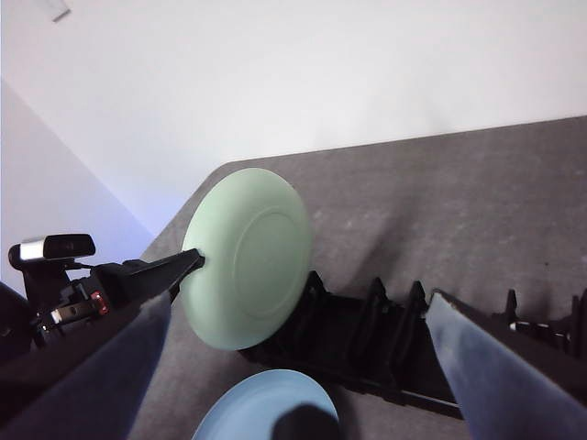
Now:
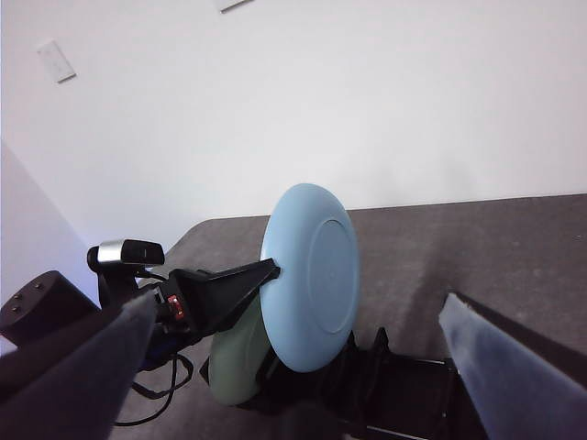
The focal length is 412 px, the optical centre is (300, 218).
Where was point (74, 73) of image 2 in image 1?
[68, 9]
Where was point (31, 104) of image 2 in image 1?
[33, 49]
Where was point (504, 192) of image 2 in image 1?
[566, 110]
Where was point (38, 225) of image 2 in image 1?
[63, 177]
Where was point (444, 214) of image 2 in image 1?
[491, 140]
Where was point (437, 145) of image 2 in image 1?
[484, 56]
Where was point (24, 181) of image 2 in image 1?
[41, 132]
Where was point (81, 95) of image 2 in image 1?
[79, 34]
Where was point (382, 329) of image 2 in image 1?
[417, 284]
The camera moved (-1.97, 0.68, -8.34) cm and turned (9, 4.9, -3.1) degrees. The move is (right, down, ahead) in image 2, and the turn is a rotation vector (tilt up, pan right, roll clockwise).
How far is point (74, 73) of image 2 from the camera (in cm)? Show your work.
Same point in image 1: (68, 9)
Lens distortion: small
Without the rotation = (68, 9) rotated by (-9, -4.9, 3.1) degrees = (47, 64)
Shift in x = 47 - 74 = -27 px
Pixels from centre = 47 - 300 = -253 px
Depth = (focal length · move right - pixels from centre · move ahead) / shift = (412 · (-1.97) - (-253) · (-8.34)) / (-27) = (-811.64 - 2110.02) / (-27) = -2921.66 / (-27) = 108.2 cm
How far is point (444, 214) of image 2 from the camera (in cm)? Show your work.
Same point in image 1: (491, 140)
Lens distortion: small
Without the rotation = (491, 140) rotated by (-9, -4.9, 3.1) degrees = (449, 216)
Shift in x = 449 - 444 = 5 px, too small to triangulate
Depth by eye ≈ 81.9 cm
